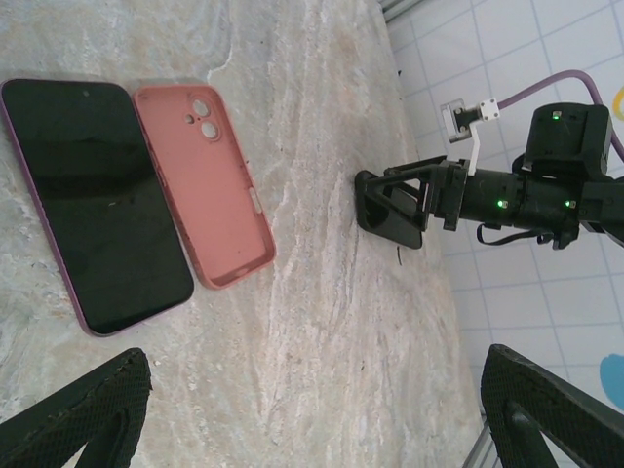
If this photo were cropped to just its right half, would most of the case at (205, 185) survive the crop?
No.
As the wrist camera sees it, which direction, left or right, brings the gripper toward contact with the phone?
Left.
When the phone is dragged toward the photo's centre, which side of it trails, right or left?
Left.
